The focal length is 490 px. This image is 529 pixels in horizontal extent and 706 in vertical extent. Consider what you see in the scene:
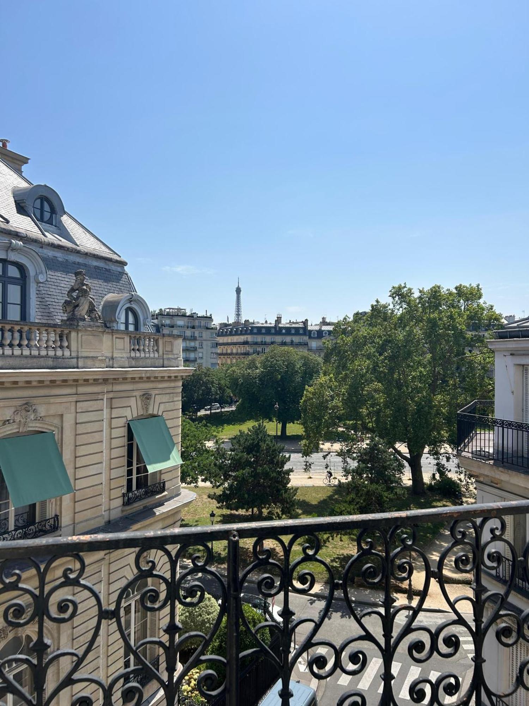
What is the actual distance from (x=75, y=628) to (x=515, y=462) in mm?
13499

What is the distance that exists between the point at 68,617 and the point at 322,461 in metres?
54.5

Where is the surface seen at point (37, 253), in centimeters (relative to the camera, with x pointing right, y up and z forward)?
(-689, 301, 1493)

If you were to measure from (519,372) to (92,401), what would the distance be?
1302 centimetres

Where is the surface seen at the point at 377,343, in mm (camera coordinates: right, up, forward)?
(8579, 738, 37438)

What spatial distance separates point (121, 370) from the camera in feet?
49.6

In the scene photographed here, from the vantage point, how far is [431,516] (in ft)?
11.9

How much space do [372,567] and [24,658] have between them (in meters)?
2.44

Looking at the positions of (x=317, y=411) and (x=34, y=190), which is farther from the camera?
(x=317, y=411)

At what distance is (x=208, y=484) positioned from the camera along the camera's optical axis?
4603 centimetres

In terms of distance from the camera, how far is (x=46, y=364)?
13055 mm

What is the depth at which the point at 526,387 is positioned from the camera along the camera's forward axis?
15.3m

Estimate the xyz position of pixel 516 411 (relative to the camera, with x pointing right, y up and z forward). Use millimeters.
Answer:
(7948, -1841, 15508)

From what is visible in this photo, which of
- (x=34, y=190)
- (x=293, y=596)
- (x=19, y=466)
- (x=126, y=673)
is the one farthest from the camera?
(x=293, y=596)

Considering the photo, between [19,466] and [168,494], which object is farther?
[168,494]

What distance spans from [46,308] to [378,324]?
28.3 meters

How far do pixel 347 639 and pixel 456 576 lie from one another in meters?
27.3

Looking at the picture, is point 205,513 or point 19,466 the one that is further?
point 205,513

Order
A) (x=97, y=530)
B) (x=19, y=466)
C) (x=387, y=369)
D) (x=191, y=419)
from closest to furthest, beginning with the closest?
(x=19, y=466)
(x=97, y=530)
(x=387, y=369)
(x=191, y=419)

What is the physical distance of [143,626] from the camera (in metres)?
15.6

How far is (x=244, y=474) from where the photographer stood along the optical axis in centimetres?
2964

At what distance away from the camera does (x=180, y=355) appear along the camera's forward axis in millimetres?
18594

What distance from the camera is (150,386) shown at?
1678 cm
